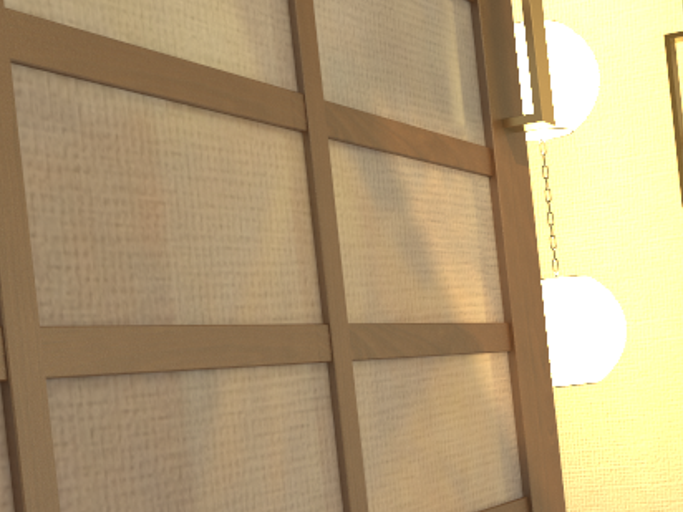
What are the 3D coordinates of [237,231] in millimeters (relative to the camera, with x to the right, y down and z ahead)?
(-72, -17, 1068)

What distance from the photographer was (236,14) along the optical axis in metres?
1.11

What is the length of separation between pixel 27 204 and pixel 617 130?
13.1ft

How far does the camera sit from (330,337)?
1157 millimetres

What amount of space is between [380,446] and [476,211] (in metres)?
0.34

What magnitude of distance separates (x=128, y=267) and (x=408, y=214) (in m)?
0.43

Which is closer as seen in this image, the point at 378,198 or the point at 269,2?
the point at 269,2

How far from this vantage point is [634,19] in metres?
4.69

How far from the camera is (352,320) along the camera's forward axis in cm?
121

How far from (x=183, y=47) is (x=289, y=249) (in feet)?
0.58

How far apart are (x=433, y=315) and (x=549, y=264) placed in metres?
3.49

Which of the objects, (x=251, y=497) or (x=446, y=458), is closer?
(x=251, y=497)

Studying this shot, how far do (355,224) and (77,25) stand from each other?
0.36 m

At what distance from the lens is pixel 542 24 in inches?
61.6

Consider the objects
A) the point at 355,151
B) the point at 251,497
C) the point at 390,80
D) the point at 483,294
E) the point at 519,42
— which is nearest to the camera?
the point at 251,497

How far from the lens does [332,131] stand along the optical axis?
121cm

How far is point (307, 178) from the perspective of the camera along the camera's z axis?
117cm

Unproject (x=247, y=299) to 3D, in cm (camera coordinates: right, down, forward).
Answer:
(-7, 3, 107)

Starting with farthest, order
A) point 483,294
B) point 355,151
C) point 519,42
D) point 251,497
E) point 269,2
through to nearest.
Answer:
point 519,42
point 483,294
point 355,151
point 269,2
point 251,497

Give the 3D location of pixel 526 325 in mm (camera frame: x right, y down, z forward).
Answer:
(193, 72, 1532)

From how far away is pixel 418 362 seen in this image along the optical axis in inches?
51.5

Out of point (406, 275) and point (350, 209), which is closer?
point (350, 209)

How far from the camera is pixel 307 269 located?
45.3 inches
